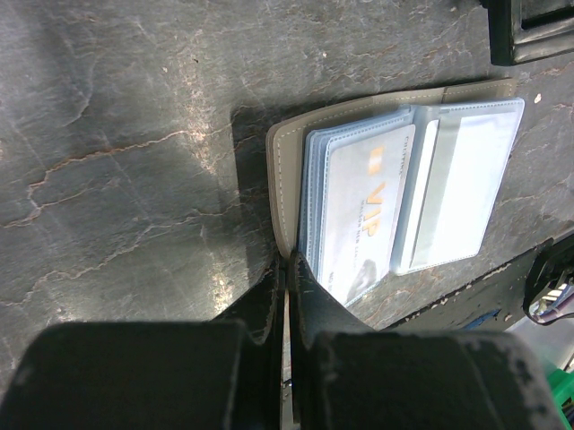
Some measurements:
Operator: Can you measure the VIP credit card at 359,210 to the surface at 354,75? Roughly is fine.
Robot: 0.05 meters.
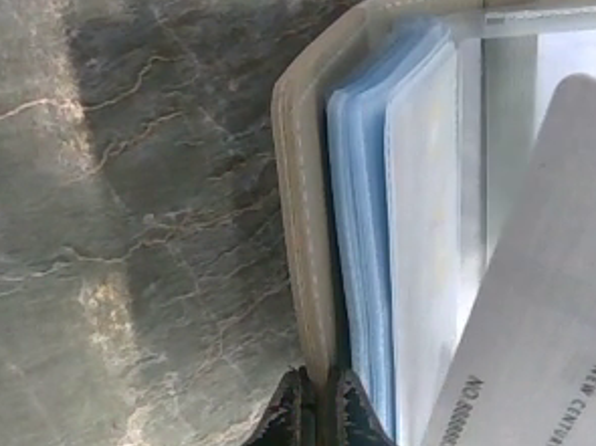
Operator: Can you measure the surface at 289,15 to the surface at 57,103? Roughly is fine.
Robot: 0.05 meters.
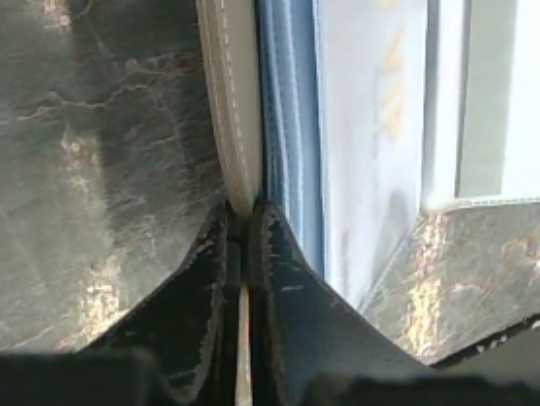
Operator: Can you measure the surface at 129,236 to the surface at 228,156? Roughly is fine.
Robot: 0.05 meters.
